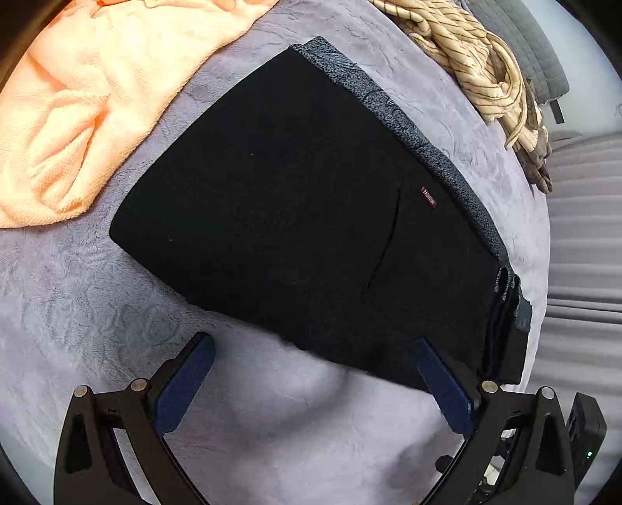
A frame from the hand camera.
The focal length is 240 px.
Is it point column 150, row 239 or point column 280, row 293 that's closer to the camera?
Point column 150, row 239.
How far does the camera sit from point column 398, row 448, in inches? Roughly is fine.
~7 inches.
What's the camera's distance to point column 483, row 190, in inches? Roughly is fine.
~10 inches.
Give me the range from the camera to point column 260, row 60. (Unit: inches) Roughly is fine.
~5 inches.
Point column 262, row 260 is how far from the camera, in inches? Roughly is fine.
~4 inches.
